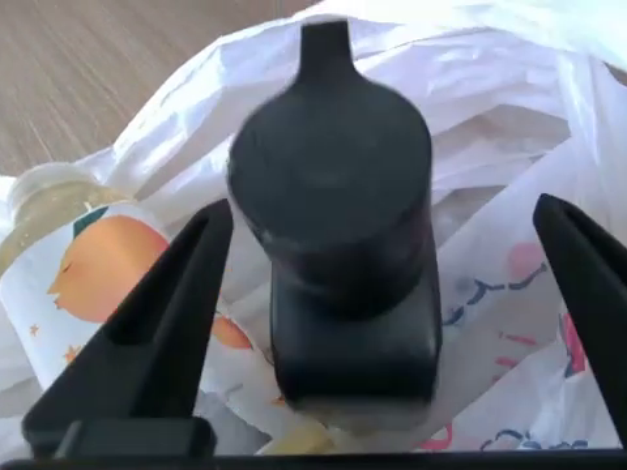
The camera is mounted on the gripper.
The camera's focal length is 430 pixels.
Operator: Ranking pixel (x=591, y=270) and pixel (x=46, y=250) by distance from the camera, which comes out farther? Answer in a sentence.
Robot: Between pixel (x=591, y=270) and pixel (x=46, y=250), the greater distance from the camera belongs to pixel (x=46, y=250).
Operator: Checking: how far is pixel (x=473, y=217) from pixel (x=547, y=435) (cm)? Answer in a sentence.
Robot: Pixel (x=473, y=217) and pixel (x=547, y=435) are 9.2 centimeters apart.
Operator: Is it more than 10 centimeters from the camera to pixel (x=422, y=438)?
Robot: Yep.
Operator: Compared with pixel (x=73, y=101), is pixel (x=238, y=255) closer to the camera?
Robot: Yep.
Operator: Straight-line distance, pixel (x=238, y=255) to pixel (x=422, y=438) (cm)? Answer in a sentence.
Robot: A straight line from pixel (x=238, y=255) to pixel (x=422, y=438) would be 10.9 centimeters long.
